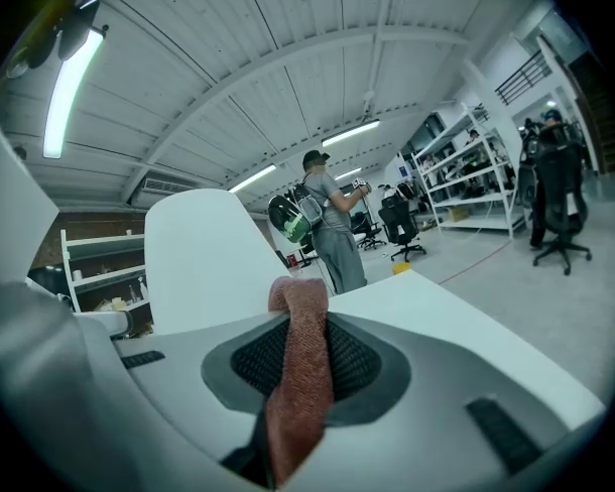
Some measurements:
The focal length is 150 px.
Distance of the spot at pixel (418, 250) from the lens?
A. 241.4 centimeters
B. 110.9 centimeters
A
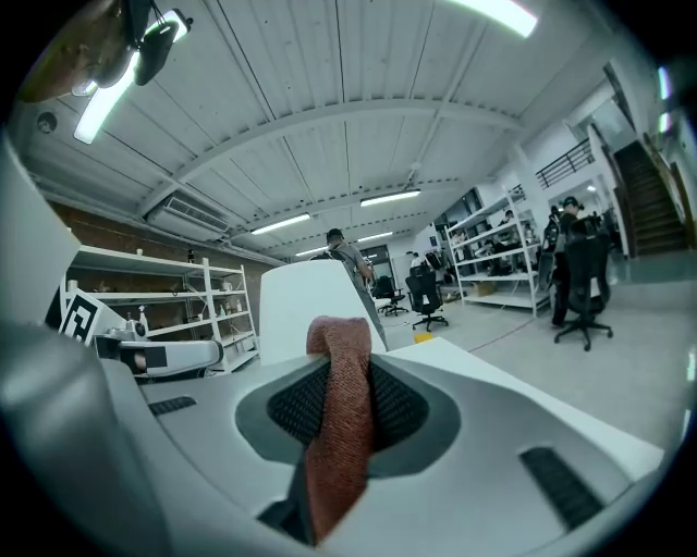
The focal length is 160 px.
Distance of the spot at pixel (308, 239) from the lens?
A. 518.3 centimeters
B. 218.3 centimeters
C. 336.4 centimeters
A
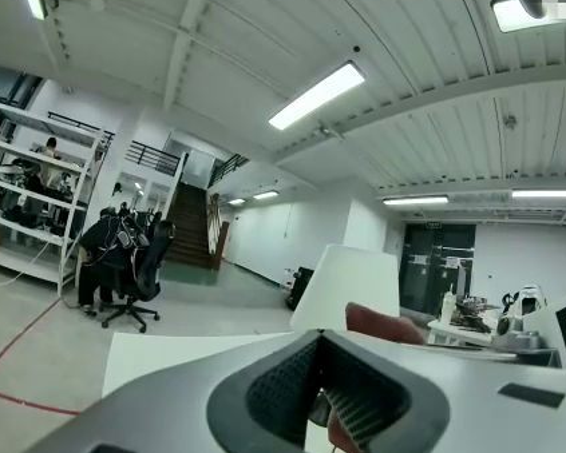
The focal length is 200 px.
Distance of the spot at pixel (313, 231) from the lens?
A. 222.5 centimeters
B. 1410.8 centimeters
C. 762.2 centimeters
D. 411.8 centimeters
D
